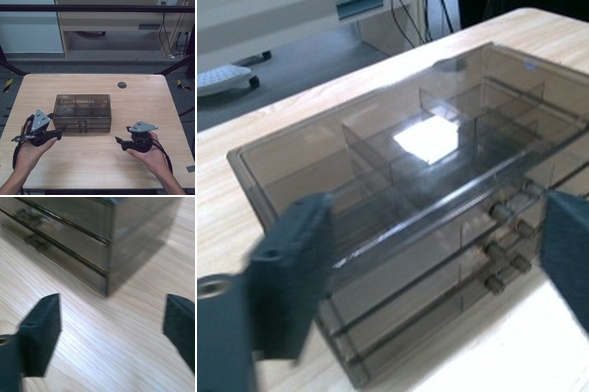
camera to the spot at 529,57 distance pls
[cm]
27.0cm
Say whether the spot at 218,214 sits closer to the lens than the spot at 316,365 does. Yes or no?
no
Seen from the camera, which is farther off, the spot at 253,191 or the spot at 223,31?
the spot at 223,31
